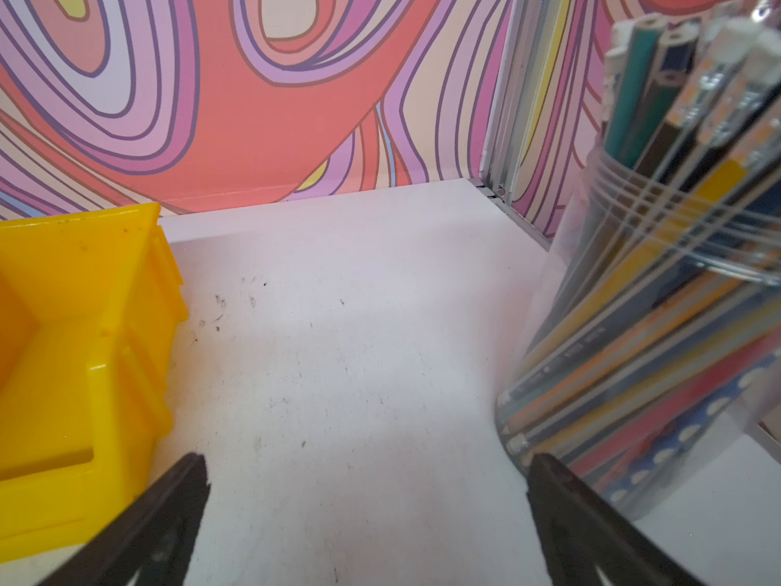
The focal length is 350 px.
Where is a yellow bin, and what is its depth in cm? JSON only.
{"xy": [36, 313], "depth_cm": 25.7}
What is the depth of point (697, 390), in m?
0.116
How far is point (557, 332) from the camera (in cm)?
15.4
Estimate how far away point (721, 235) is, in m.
0.089
